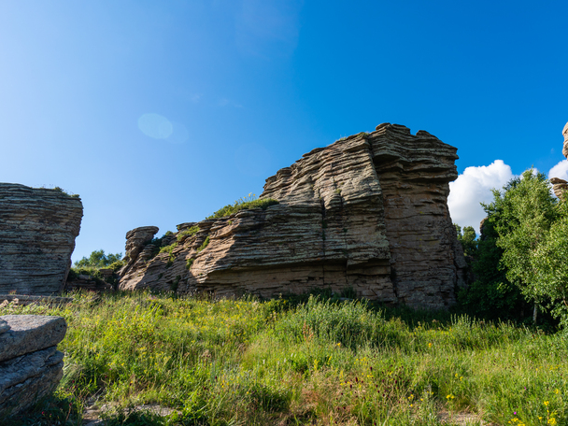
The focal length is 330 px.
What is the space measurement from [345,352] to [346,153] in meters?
15.7

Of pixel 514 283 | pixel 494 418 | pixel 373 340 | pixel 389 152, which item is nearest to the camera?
pixel 494 418

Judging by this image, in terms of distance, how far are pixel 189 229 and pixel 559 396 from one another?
2436cm

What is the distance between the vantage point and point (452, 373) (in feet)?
20.3

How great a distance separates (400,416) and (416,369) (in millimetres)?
2087

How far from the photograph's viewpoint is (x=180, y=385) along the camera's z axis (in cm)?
600

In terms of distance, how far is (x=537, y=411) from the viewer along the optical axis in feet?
13.6

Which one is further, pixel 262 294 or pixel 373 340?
pixel 262 294

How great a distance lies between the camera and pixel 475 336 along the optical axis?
34.8 feet

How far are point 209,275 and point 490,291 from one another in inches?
644

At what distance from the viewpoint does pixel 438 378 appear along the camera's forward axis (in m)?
5.96

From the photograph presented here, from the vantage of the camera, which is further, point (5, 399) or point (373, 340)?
point (373, 340)

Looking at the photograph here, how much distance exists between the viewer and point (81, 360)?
274 inches

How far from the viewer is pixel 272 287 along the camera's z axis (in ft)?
65.1

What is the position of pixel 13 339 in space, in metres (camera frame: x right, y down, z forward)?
(-3.38, 1.63, 5.28)

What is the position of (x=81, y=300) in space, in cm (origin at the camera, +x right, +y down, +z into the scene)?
(-748, 335, 1507)

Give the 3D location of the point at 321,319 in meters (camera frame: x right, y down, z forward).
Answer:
(1.46, 3.54, 11.11)

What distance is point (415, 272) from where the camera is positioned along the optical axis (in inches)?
769

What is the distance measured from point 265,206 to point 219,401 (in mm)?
16187

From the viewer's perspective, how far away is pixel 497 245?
59.8 ft

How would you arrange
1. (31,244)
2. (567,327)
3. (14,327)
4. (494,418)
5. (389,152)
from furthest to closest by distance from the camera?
(31,244), (389,152), (567,327), (14,327), (494,418)

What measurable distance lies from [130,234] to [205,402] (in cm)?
2956
